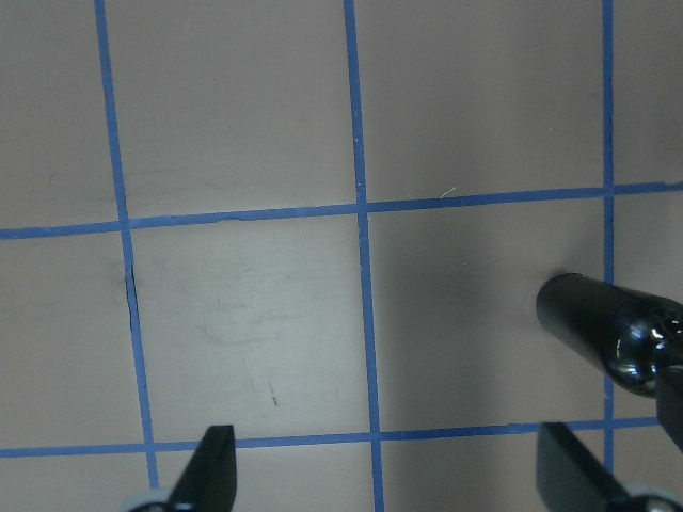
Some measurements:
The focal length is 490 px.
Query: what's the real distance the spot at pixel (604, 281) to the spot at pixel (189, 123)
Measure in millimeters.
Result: 439 millimetres
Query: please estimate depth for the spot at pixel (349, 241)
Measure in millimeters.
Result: 493 millimetres
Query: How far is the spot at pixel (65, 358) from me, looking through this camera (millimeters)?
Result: 515 millimetres
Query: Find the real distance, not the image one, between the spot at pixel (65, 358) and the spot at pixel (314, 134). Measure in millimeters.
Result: 348 millimetres
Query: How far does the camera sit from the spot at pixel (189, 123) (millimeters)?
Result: 484 millimetres
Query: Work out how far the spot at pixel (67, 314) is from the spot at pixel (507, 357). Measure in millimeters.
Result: 454 millimetres
